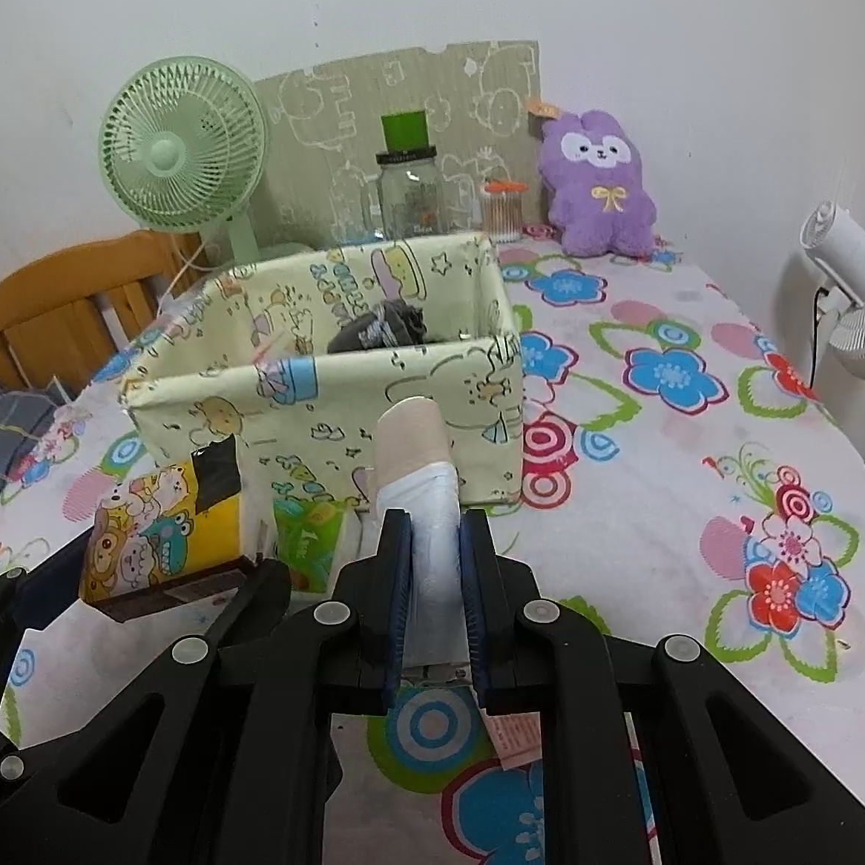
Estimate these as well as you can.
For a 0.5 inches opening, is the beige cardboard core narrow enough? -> No
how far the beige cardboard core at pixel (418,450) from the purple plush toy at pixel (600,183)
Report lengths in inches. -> 18.8 inches
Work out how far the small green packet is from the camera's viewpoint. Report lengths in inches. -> 8.1 inches
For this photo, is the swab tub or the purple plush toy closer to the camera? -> The purple plush toy
